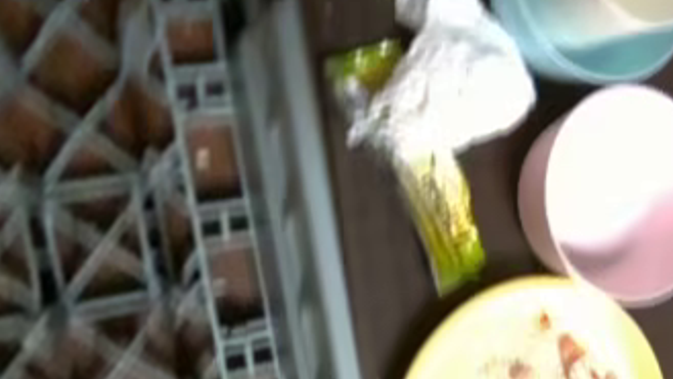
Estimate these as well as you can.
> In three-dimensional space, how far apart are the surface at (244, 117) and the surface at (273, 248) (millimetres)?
65
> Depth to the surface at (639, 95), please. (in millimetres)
372
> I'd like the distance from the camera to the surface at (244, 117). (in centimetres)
33
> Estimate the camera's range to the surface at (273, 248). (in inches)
12
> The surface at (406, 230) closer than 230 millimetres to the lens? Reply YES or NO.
NO
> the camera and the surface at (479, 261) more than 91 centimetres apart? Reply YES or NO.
NO
